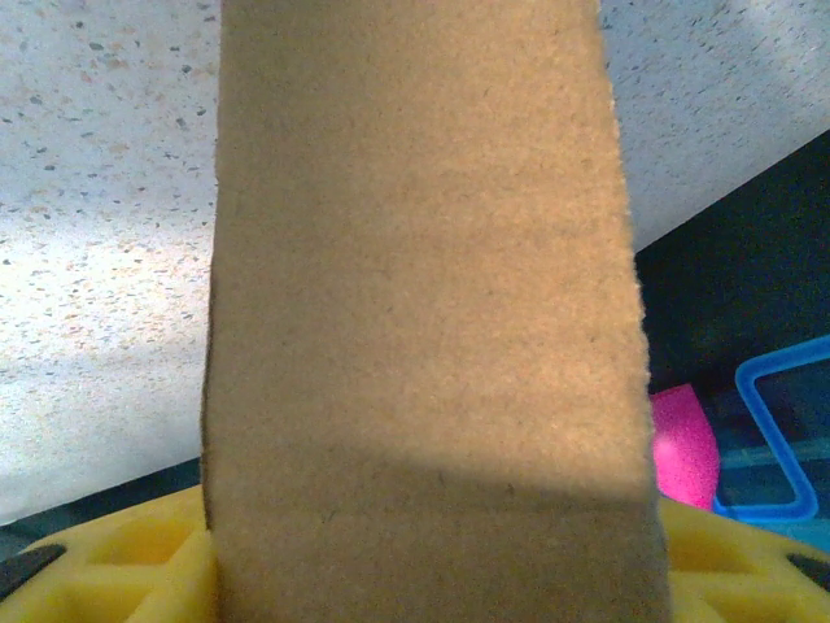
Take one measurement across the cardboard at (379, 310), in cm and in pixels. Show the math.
Physical span ≈ 5.0 cm
Endpoints: (212, 310), (640, 310)
Span in pixels = 640 − 212 = 428 px
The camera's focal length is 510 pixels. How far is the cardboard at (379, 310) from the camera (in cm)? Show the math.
Depth = focal length × physical span / span in pixels = 510 × 5.0 / 428 = 6.0 cm
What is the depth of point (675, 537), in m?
0.069
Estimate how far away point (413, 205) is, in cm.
6.0
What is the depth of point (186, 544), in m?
0.063
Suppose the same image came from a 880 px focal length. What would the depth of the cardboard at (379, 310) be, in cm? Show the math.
Depth = focal length × physical span / span in pixels = 880 × 5.0 / 428 = 10.3 cm
